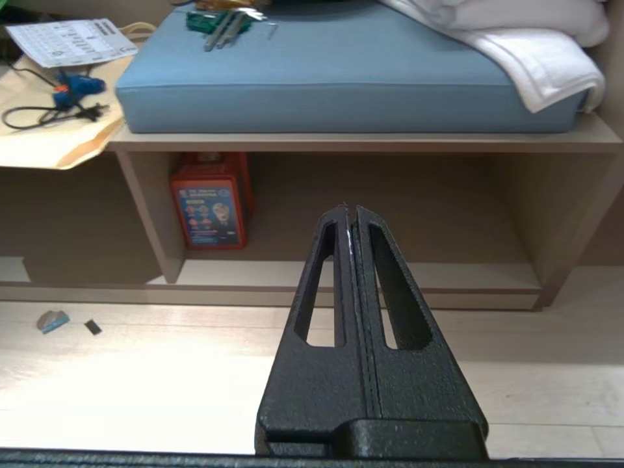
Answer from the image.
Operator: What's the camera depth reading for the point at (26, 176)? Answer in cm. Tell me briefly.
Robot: It's about 118.5 cm away.
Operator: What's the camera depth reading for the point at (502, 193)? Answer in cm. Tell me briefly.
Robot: It's about 107.9 cm away.
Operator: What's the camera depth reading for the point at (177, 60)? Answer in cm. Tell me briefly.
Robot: It's about 66.2 cm away.
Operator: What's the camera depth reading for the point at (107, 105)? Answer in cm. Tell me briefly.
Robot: It's about 73.4 cm away.
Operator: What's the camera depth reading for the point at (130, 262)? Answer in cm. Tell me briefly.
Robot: It's about 95.7 cm away.
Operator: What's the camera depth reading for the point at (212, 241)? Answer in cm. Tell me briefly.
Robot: It's about 95.2 cm away.
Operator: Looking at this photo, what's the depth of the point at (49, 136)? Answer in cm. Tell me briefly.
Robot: The camera is 66.7 cm from the point at (49, 136).
